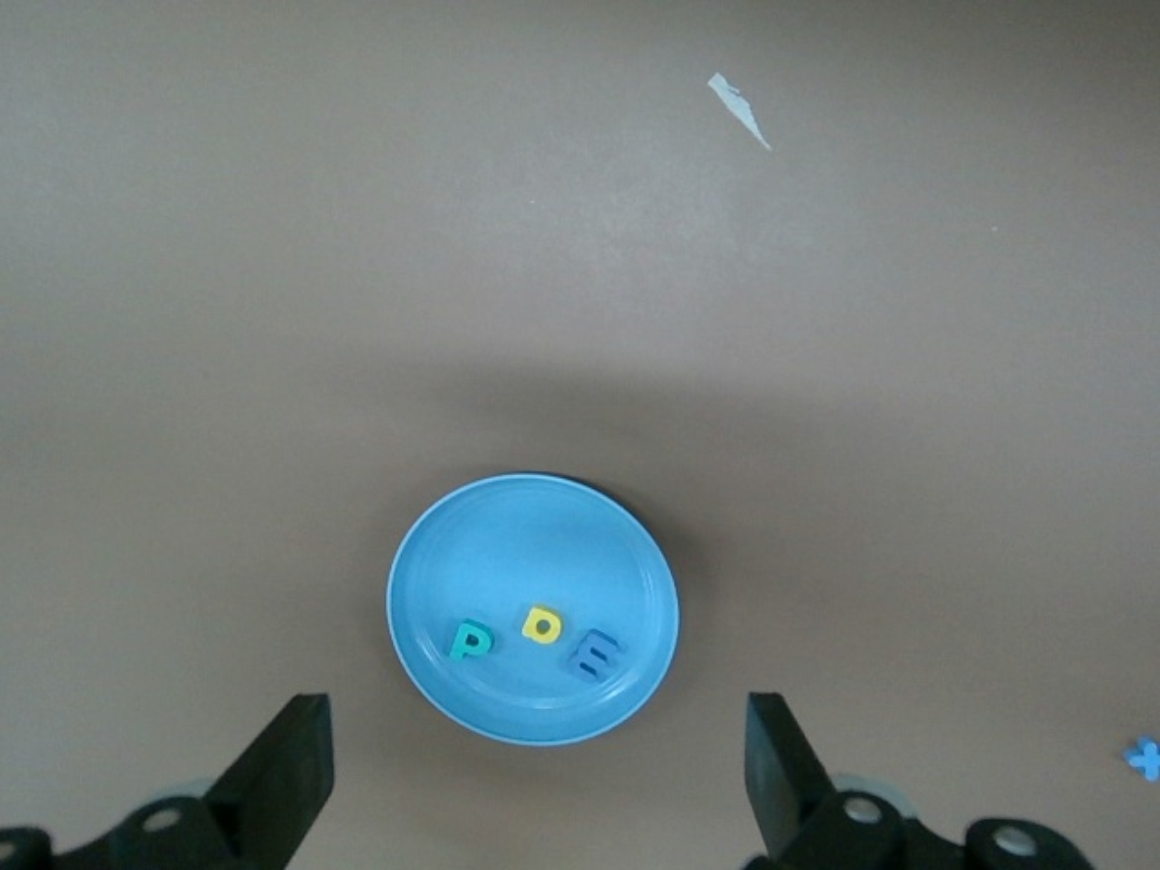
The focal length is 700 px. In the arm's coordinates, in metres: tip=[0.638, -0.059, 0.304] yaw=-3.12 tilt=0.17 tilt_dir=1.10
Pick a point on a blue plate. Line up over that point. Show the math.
Blue plate: pixel (533, 617)
Spot straight below the gripper: (608, 424)
Error right in the picture ≈ -0.052 m
Error up in the picture ≈ -0.131 m
Picture right, in the arm's axes = (cos(yaw), sin(yaw)) = (cos(-3.12), sin(-3.12)) = (-1.000, -0.022)
Picture up, in the arm's axes = (-sin(yaw), cos(yaw)) = (0.022, -1.000)
Move = error right * picture right + error up * picture up = -0.052 * (-1.000, -0.022) + (-0.131) * (0.022, -1.000) = (0.049, 0.132) m
Goal = tip + move = (0.638, -0.059) + (0.049, 0.132) = (0.687, 0.073) m
Distance to move = sqrt(0.049^2 + 0.132^2) = 0.141 m
Lined up to begin with (within 0.02 m)? 0.141 >= 0.02, so no
